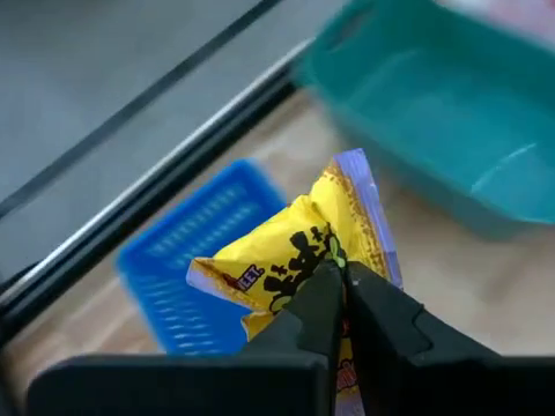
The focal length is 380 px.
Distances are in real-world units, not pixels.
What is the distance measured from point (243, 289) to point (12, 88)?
218.5cm

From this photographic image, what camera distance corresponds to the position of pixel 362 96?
320mm

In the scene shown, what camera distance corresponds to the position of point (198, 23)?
1.688 metres

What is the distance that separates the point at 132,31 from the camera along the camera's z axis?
178.5 cm

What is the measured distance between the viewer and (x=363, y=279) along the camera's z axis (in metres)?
0.090

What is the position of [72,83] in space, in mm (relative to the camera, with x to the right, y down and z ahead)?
(-910, -554, 1743)

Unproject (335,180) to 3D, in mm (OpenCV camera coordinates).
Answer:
(17, -8, 108)

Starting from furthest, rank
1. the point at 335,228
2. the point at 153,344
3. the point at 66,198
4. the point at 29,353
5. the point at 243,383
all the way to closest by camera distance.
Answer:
1. the point at 66,198
2. the point at 29,353
3. the point at 153,344
4. the point at 335,228
5. the point at 243,383

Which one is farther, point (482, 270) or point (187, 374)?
point (482, 270)

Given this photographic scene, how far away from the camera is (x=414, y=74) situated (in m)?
0.318

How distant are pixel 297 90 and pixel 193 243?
0.555 feet

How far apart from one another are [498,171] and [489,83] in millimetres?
79

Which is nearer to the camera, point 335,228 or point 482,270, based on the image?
point 335,228

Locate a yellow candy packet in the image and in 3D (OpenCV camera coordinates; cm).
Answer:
(296, 250), at (0.5, 1.2, 10.4)

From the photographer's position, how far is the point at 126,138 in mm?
1524

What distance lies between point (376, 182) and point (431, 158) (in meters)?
0.047

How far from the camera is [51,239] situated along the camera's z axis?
140.9 cm

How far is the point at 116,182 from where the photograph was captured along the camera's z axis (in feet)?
4.753
